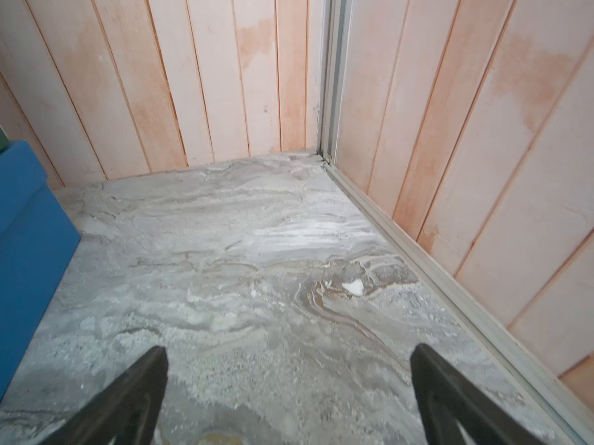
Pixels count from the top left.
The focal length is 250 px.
Ignoring sideways offset, the blue box @ [10, 234] is ahead of the fingertips along the gripper's pointing direction by 13 centimetres.
The blue box @ [10, 234] lies to the gripper's left.
